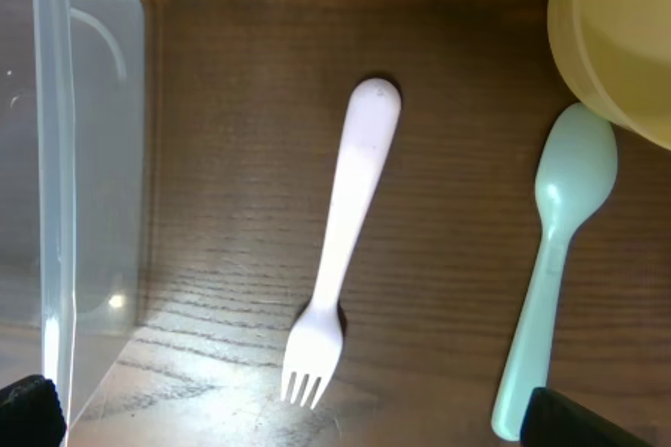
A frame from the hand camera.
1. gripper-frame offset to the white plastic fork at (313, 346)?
right 1.3 cm, down 6.6 cm and forward 11.5 cm
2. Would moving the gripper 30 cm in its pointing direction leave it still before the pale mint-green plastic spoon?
no
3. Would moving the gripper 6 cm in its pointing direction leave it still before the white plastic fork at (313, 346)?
yes
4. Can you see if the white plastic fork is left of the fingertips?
no
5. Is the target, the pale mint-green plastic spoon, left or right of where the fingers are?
right
